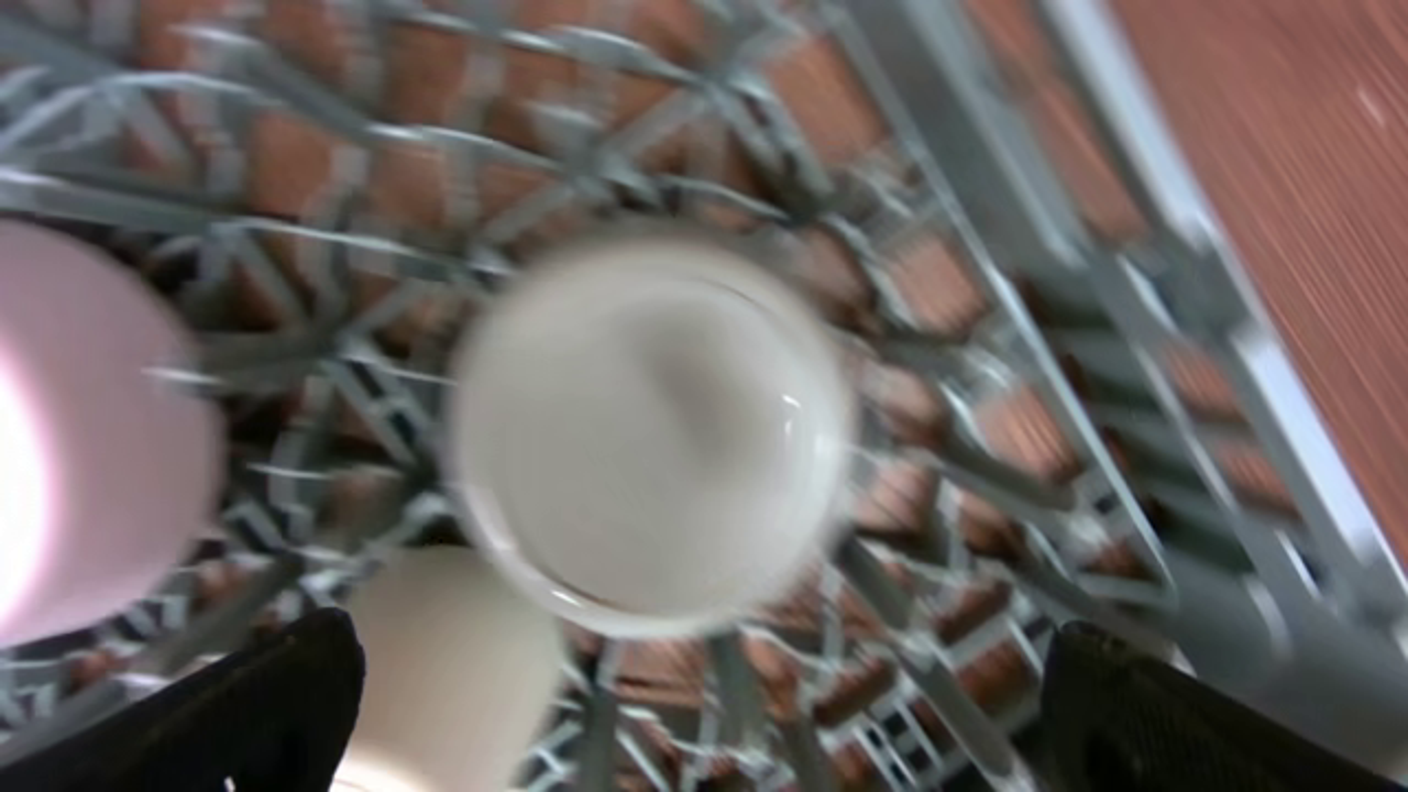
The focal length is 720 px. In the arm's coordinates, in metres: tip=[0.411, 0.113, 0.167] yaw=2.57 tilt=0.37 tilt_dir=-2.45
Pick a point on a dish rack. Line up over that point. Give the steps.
Dish rack: at (1107, 485)
Spot straight below the gripper: (664, 507)
Offset right in the picture ≈ 0.171 m
Offset up in the picture ≈ -0.015 m (measured parallel to the ground, though from here the point appears above the landing spot)
Picture right, in the arm's axes = (cos(yaw), sin(yaw)) = (cos(2.57), sin(2.57)) = (-0.841, 0.541)
Picture up, in the arm's axes = (-sin(yaw), cos(yaw)) = (-0.541, -0.841)
Move = offset right × picture right + offset up × picture up = 0.171 × (-0.841, 0.541) + (-0.015) × (-0.541, -0.841) = (-0.136, 0.105) m
New position = tip + move = (0.411, 0.113) + (-0.136, 0.105) = (0.275, 0.218) m
Distance to move = √((-0.136)² + 0.105²) = 0.172 m
Lined up to begin with (within 0.02 m)? 0.172 ≥ 0.02, so no
